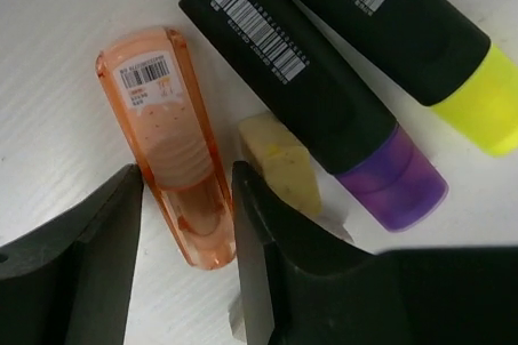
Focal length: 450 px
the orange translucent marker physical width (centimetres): 2.4
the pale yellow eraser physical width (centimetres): 1.4
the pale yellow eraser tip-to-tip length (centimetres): 3.6
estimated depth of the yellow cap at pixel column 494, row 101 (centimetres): 13.6
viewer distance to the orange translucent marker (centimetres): 13.2
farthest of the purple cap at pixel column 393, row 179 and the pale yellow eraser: purple cap
